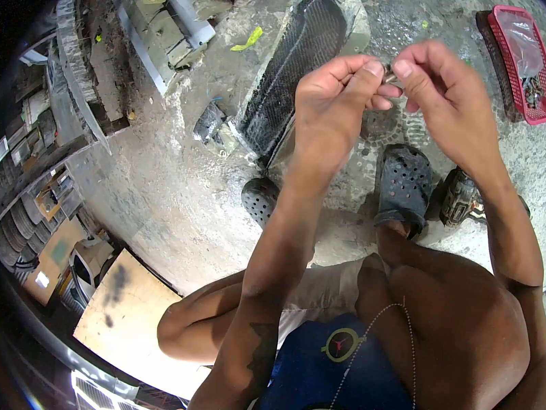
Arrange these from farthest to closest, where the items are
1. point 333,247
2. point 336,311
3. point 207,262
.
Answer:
1. point 207,262
2. point 333,247
3. point 336,311

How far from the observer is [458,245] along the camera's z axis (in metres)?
0.403

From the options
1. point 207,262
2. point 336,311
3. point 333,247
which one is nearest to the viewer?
point 336,311

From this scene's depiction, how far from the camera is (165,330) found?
0.329m

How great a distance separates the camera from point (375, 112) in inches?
12.92

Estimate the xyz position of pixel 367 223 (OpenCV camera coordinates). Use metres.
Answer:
(0.237, 0.046, 0.493)

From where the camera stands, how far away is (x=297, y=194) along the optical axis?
215mm

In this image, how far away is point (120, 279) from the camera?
4.676 feet

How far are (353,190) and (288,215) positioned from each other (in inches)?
10.91

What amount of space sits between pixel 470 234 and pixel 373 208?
0.299 metres

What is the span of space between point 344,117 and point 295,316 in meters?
0.379

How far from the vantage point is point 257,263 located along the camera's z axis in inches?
10.75

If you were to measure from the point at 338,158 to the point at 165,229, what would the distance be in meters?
1.027

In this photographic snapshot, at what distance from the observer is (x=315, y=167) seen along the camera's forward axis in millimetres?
188

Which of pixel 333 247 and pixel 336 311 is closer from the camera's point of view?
pixel 336 311

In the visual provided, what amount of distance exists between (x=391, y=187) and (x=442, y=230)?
0.228 metres

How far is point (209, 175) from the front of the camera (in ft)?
1.987

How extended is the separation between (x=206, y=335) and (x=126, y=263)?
164.6cm

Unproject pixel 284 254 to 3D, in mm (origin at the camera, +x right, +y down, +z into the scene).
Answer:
(14, 62, 259)

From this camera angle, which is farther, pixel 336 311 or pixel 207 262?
pixel 207 262

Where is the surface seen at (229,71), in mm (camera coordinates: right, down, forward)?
(-101, -283, 375)

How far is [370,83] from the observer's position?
5.52 inches
